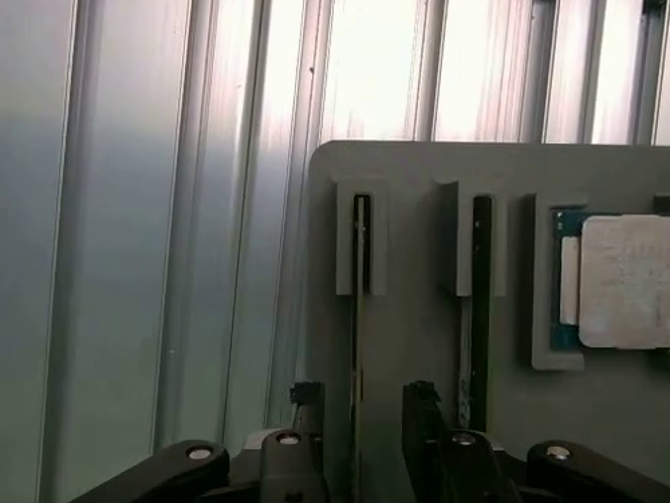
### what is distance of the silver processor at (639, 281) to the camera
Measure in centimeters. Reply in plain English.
16.9 cm or so.

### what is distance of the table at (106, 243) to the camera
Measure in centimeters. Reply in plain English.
18.8 cm or so.

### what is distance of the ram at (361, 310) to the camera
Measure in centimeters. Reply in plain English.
16.1 cm or so.

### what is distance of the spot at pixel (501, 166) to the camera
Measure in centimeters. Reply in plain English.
18.0 cm or so.

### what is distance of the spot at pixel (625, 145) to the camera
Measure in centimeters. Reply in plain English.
18.1 cm or so.

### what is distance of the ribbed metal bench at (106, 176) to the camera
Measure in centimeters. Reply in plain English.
18.6 cm or so.

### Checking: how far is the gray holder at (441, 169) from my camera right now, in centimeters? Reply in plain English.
18.0 cm or so.

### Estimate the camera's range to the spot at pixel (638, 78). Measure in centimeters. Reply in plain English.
I'd say 18.8 cm.

